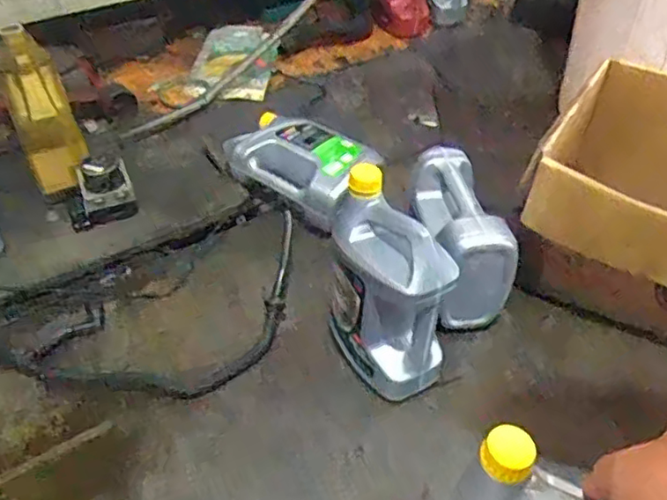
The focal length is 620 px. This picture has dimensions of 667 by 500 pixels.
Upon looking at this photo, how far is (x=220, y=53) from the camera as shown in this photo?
1.69 meters

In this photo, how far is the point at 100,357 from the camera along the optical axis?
101.0cm

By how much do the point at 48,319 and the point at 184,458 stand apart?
381mm

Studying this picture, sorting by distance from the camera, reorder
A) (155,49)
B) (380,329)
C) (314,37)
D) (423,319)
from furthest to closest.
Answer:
(155,49) > (314,37) > (380,329) > (423,319)

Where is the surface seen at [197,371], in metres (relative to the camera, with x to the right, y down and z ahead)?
(-0.215, 0.193, 0.970)

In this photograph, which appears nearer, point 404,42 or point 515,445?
point 515,445

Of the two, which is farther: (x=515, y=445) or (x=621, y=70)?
(x=621, y=70)

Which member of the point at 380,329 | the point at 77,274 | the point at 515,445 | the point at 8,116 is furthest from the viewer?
the point at 8,116

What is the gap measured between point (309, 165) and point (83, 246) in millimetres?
453

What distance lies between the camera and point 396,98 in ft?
5.00

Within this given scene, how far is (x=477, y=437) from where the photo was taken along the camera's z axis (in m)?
0.87

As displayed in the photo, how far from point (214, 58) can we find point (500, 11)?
2.740ft

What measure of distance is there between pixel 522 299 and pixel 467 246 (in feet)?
0.83

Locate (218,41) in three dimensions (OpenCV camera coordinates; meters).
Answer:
(-0.320, -0.581, 1.710)

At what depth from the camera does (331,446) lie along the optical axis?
87.7 centimetres

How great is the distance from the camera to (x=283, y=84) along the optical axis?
164.8cm

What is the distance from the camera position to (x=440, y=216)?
3.391 ft

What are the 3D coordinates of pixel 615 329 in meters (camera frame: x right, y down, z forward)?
(0.449, 0.127, 0.995)

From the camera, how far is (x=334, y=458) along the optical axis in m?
0.86

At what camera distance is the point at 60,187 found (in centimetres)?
119.8

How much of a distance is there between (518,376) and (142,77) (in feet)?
4.03

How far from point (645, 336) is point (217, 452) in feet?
2.21

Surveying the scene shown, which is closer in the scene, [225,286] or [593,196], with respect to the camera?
[593,196]
